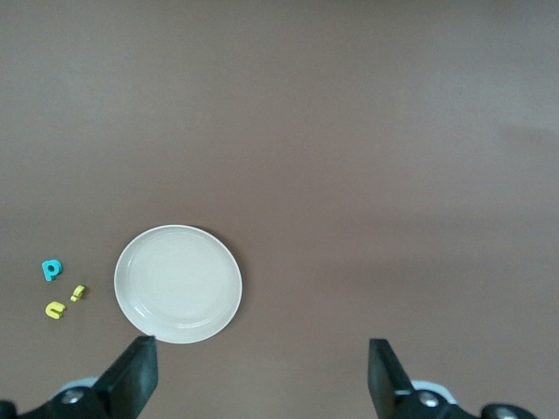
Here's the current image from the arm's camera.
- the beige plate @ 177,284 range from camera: 58.8cm
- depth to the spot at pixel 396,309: 60.3cm
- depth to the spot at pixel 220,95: 53.8cm
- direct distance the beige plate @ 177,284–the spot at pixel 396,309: 36.6cm
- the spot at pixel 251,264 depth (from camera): 58.7cm
